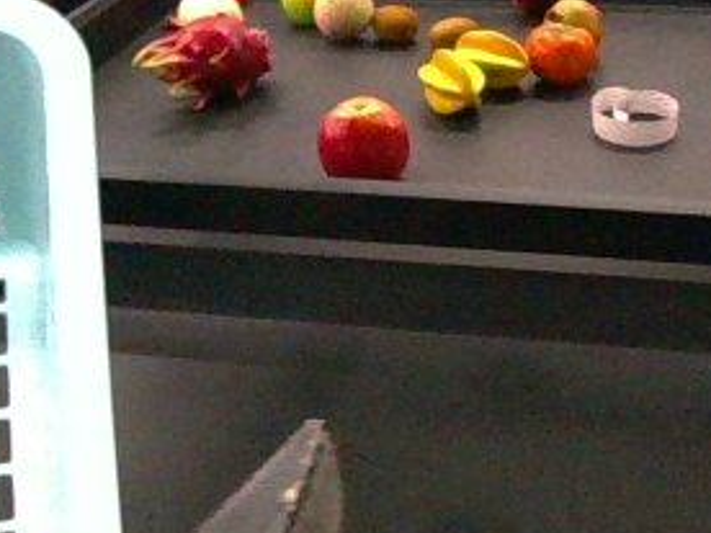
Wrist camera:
How far into the scene is the spot at pixel 395,305, counting from the camera?

84 cm

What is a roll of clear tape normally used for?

It is used for sticking things together or sealing packages.

Where along the depth axis is the red apple seen at 361,135, counting from the camera?

104 cm

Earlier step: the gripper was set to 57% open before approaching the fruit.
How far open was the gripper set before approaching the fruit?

The gripper was set to 57% open.

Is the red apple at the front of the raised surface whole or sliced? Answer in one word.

Whole

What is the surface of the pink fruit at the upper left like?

It is covered in pointed, leaf-like scales with yellowish tips.

